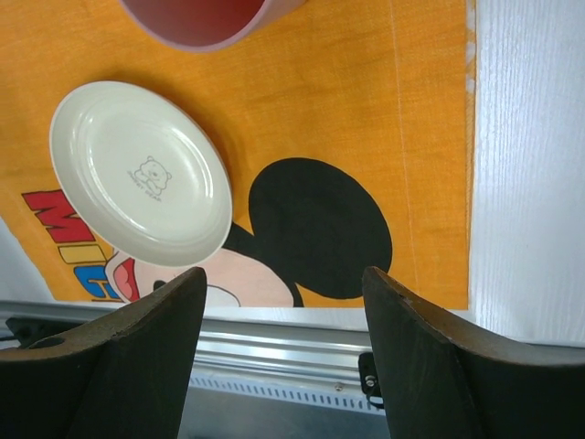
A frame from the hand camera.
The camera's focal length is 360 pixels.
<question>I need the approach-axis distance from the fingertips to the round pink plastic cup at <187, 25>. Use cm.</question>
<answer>Looks like 11.0cm.</answer>
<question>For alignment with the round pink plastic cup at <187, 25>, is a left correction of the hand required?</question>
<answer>yes</answer>
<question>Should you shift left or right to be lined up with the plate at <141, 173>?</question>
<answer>From what I can see, left.</answer>
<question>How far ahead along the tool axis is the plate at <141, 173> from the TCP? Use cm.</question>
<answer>Around 19.5cm forward.</answer>
